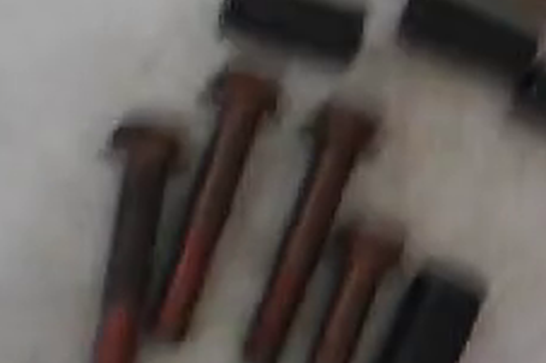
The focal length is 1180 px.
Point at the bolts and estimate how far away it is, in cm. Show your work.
Position in the image: (311, 229)
Edge pixels: (245, 360), (352, 108)
Size in the image = √((352 − 245)² + (360 − 108)²) = 274 px
Real size ≈ 6.3 cm
Depth = focal length × real size ÷ size in the image = 1180 × 6.3 ÷ 274 = 27.1 cm
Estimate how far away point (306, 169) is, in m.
0.272
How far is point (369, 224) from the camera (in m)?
0.271
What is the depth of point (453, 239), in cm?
27.9
